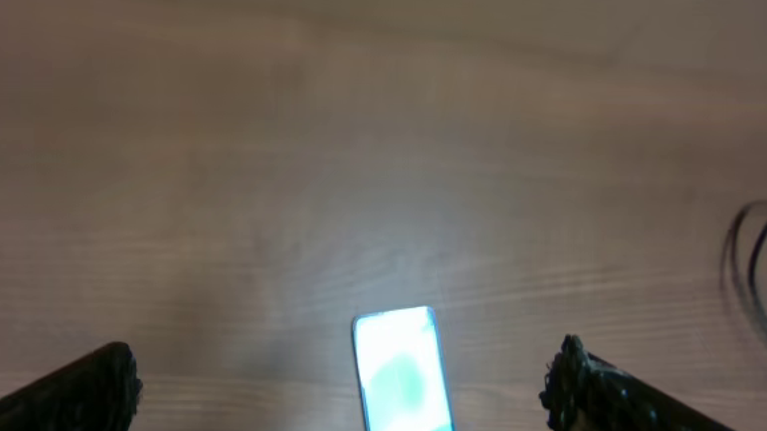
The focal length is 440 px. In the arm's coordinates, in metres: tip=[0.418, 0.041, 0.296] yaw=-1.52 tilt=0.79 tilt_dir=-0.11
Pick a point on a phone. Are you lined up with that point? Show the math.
Phone: pixel (396, 334)
Spot straight below the gripper: (293, 359)
Gap right in the picture: about 0.090 m
Gap up in the picture: about 0.022 m
Picture right, in the arm's axes = (cos(yaw), sin(yaw)) = (cos(-1.52), sin(-1.52)) = (0.051, -0.999)
Picture up, in the arm's axes = (-sin(yaw), cos(yaw)) = (0.999, 0.051)
Move = gap right * picture right + gap up * picture up = 0.090 * (0.051, -0.999) + 0.022 * (0.999, 0.051) = (0.027, -0.089) m
New position = tip + move = (0.418, 0.041) + (0.027, -0.089) = (0.445, -0.048) m
Length of the move = sqrt(0.027^2 + (-0.089)^2) = 0.093 m
Lined up (within 0.02 m)? 0.093 >= 0.02, so no
